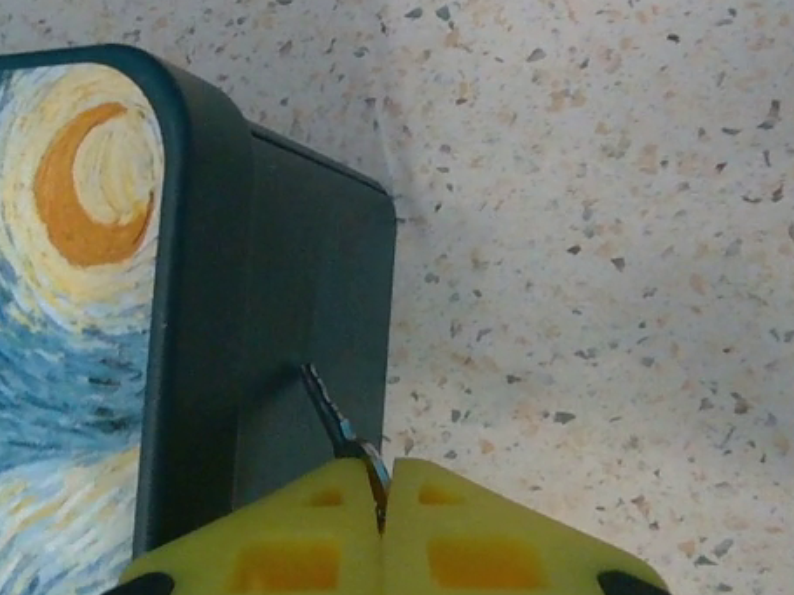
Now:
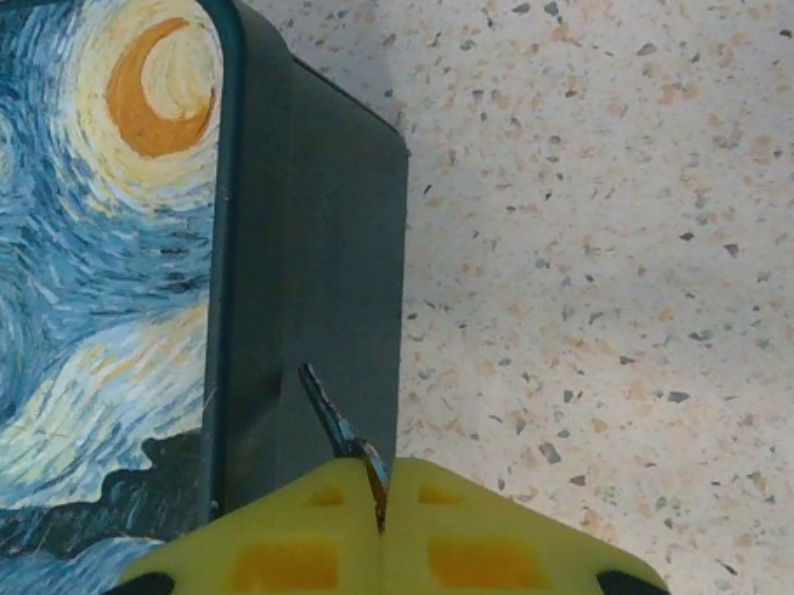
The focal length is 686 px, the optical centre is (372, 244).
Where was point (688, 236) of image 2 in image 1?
[575, 251]
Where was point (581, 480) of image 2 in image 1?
hidden
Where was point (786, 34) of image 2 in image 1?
[674, 38]
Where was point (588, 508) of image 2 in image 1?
hidden
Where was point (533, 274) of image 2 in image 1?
[422, 290]
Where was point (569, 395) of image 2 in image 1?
[456, 416]
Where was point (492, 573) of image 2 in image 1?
on the gripper
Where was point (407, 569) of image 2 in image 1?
on the gripper
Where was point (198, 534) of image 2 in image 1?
on the gripper
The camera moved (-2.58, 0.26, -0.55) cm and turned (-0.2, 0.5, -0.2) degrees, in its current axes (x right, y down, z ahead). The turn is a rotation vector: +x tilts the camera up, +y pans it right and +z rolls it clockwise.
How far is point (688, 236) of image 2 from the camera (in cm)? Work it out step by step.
In image 1: (575, 251)
Lens distortion: small
Without the rotation = (575, 251) rotated by (0.2, -0.5, 0.2) degrees = (568, 249)
Parallax in x = 568 - 688 = -120 px
Pixels from centre = 568 - 372 = 196 px
Depth = (focal length * move right - pixels from centre * move ahead) / parallax = (686 * (-2.58) - 196 * (-0.55)) / (-120) = (-1769.88 - (-107.8)) / (-120) = -1662.08 / (-120) = 13.9 cm
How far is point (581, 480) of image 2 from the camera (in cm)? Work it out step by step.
In image 1: hidden, so can't triangulate
Depth by eye: about 14.1 cm
